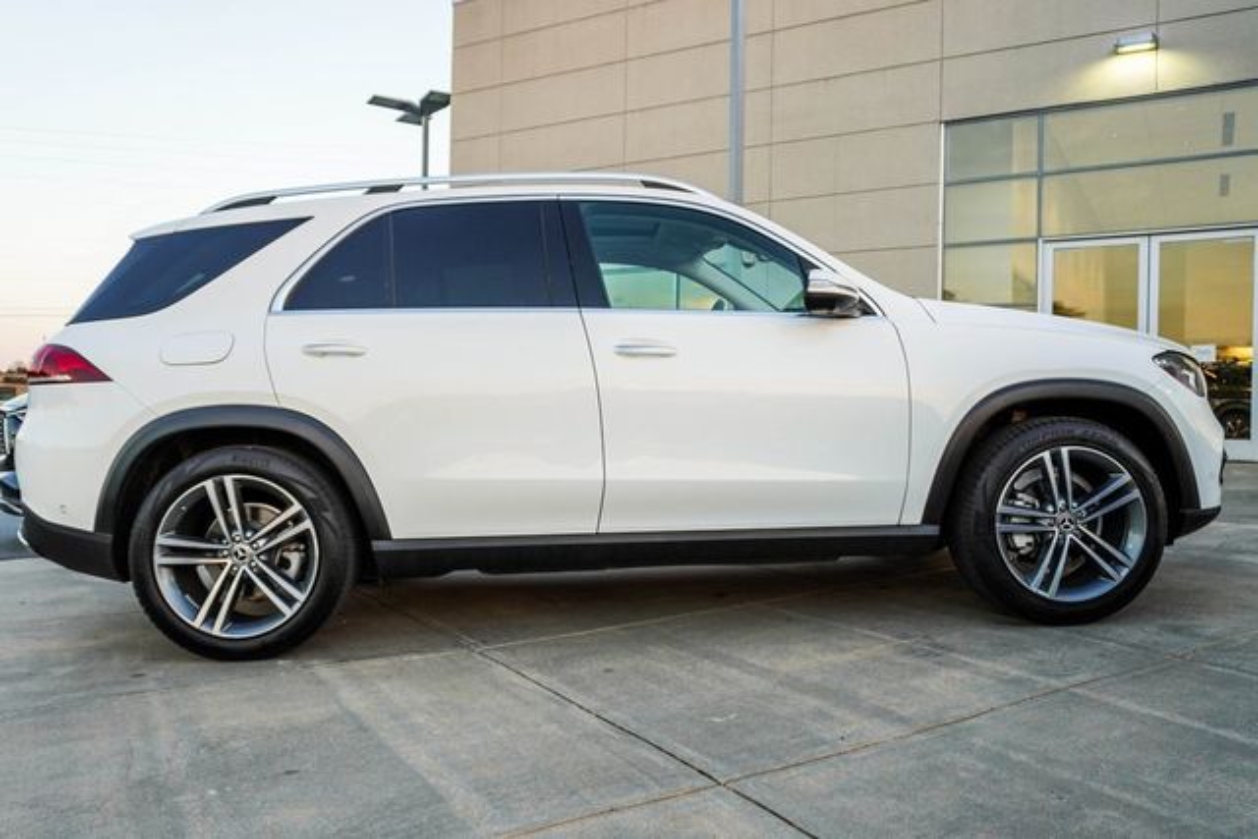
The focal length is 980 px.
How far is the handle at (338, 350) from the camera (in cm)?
343.1
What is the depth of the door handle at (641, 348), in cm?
349.9
